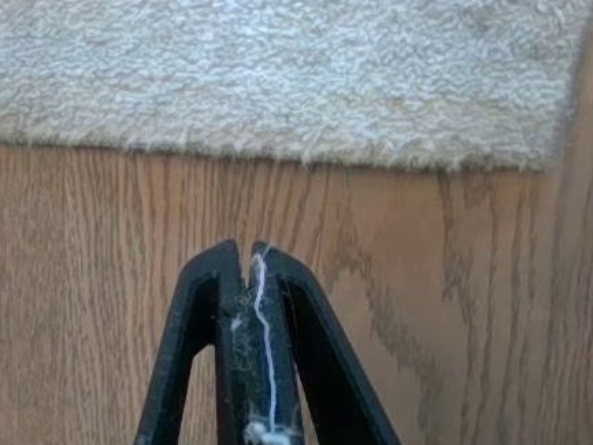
Depth-wise, point [28, 115] or point [481, 418]: which comes first?
=> point [28, 115]
Compute the depth of point [384, 307] in camera coordinates. Give it in millimetres. Just the number.
=> 472
what is distance of point [282, 184] to the camera
Give it in millimetres. Just the number.
=> 446
Could you check if point [590, 259] is closer to the camera than 980 mm? Return a boolean.
=> true
How far does the camera sit from point [471, 440]? Give it in millimetres. Just the number.
=> 502
depth from camera for point [125, 336]
Give it in millimetres. Just the number.
=> 460
